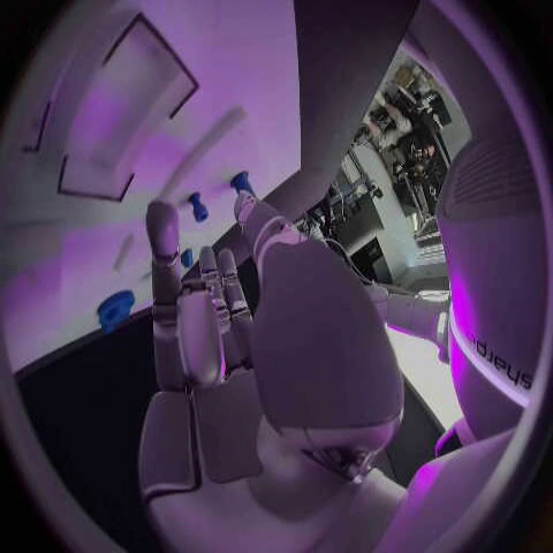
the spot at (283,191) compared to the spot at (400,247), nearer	The spot at (283,191)
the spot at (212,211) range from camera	17.1 cm
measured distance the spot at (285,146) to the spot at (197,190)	10.7 cm
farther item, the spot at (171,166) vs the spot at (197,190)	The spot at (197,190)
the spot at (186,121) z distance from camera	6.6 cm
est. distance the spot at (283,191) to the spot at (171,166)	23.2 cm
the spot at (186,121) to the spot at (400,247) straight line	349.5 cm
